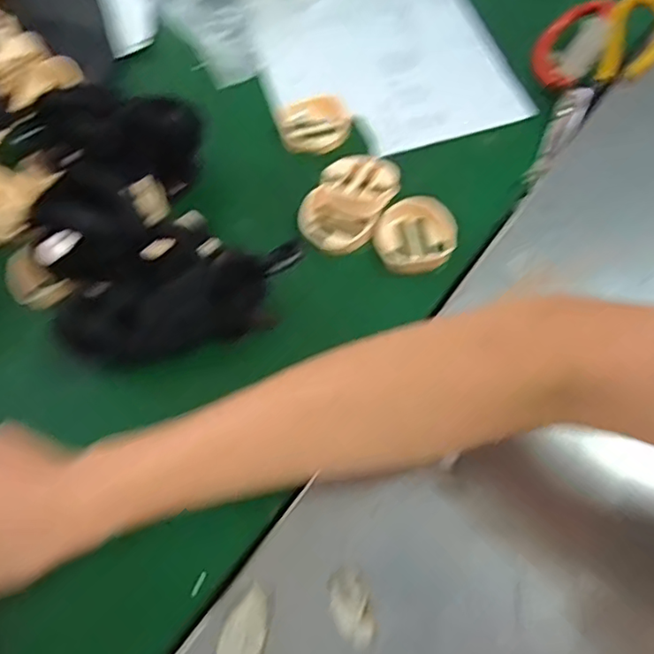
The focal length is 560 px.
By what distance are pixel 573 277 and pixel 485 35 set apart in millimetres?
269

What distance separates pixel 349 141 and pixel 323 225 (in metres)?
0.09

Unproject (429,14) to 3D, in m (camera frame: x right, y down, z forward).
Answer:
(0.099, -0.299, 0.538)

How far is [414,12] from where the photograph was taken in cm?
54.3

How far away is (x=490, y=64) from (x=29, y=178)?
40.8 cm

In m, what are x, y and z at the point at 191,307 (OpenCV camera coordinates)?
(-0.093, -0.014, 0.387)

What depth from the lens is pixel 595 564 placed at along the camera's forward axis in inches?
14.38

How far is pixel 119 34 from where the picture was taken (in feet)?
1.79

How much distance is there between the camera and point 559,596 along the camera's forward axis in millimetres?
367

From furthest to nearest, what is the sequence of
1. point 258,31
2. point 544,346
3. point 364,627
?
point 258,31
point 364,627
point 544,346

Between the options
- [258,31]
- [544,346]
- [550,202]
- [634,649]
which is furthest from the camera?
[258,31]

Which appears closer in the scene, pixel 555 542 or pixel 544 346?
pixel 544 346

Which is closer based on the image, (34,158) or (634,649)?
(634,649)

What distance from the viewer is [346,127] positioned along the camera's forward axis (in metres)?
0.49

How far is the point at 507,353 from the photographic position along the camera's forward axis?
0.842 feet

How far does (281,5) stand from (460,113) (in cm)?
20.4

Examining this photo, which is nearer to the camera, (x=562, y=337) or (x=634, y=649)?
(x=562, y=337)

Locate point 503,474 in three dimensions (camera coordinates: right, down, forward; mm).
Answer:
(120, 100, 384)

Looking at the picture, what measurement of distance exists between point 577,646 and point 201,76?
0.54 meters

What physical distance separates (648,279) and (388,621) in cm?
29.7

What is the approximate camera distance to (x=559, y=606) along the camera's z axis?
366 mm

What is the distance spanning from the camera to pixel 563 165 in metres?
0.44

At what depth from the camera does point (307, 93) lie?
536 mm
